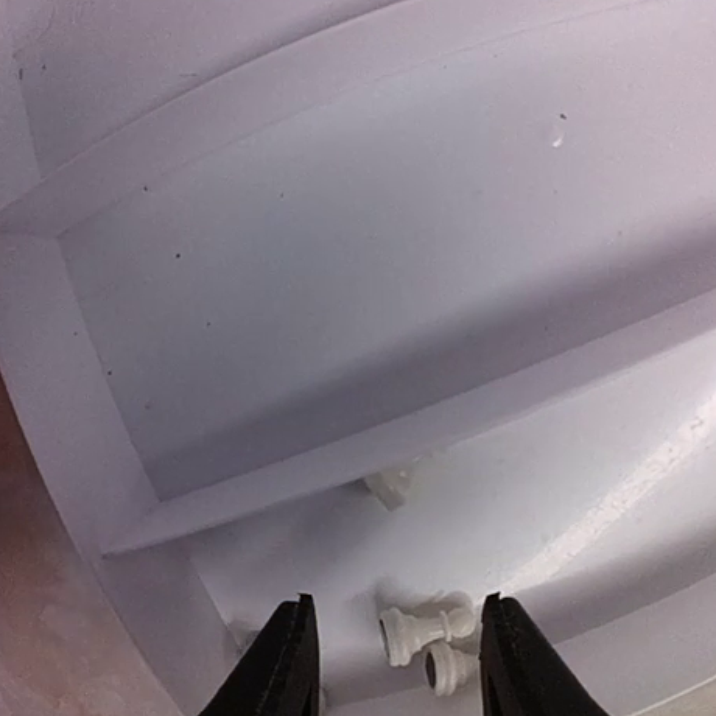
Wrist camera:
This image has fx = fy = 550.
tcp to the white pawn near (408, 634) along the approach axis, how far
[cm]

about 2.3cm

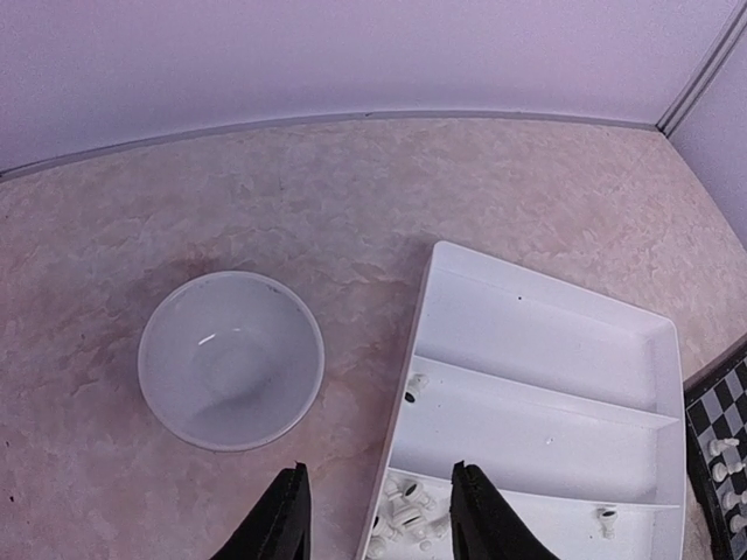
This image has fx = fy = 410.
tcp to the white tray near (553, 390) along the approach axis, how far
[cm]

about 18.2cm

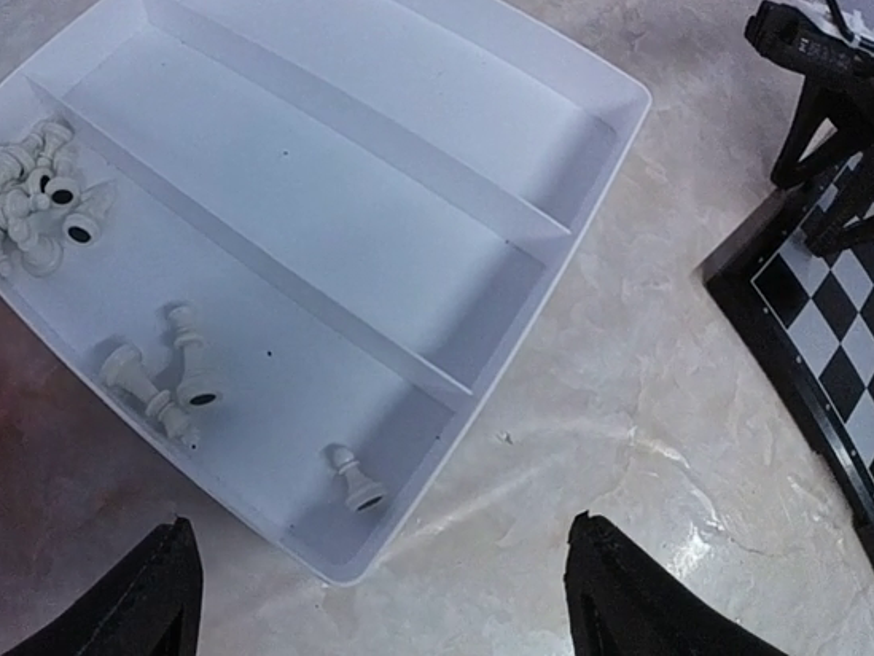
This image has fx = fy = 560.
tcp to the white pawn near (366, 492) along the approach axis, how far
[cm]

about 7.8cm

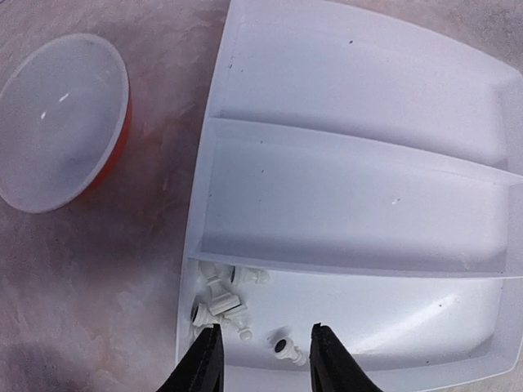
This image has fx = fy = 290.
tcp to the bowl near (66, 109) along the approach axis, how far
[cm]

about 12.2cm

